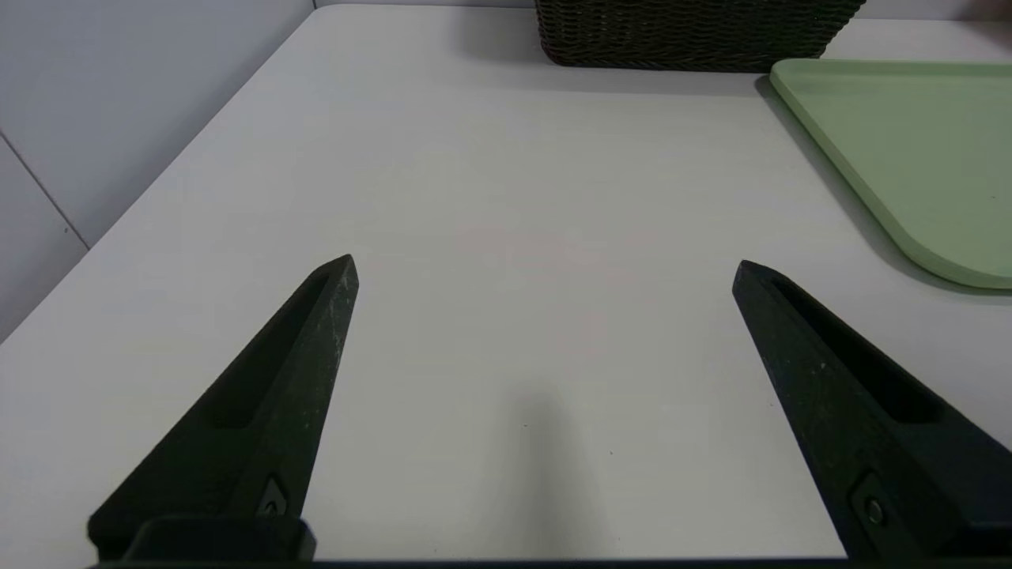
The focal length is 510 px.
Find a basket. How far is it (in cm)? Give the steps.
Location: (641, 34)
Opposite edges: (541, 36), (833, 36)
Span in the image = 833 - 541 = 292 px
True span ≈ 23.7 cm
Distance = focal length × true span / span in the image = 510 × 23.7 / 292 = 41.4 cm
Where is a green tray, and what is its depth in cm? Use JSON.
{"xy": [908, 121], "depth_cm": 37.6}
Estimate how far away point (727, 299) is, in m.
0.24
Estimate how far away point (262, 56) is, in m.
0.47
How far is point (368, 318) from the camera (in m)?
0.23
